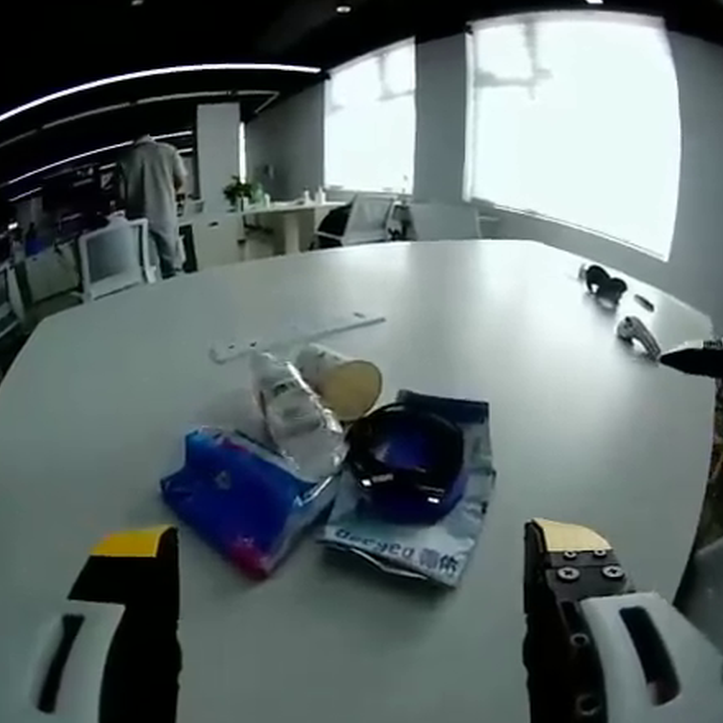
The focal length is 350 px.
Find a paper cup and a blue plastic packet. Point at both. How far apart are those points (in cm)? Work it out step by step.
Paper cup: pixel (345, 382), depth: about 33.2 cm
Blue plastic packet: pixel (239, 495), depth: about 25.3 cm
Difference in the image plane: about 12.2 cm
Depth difference = 33.2 - 25.3 = 7.9 cm
Distance = sqrt(difference in the image plane^2 + depth difference^2) = sqrt(12.2^2 + 7.9^2) = 14.5 cm
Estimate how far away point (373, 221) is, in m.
2.44
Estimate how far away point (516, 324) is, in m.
0.59
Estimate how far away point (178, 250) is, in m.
2.43
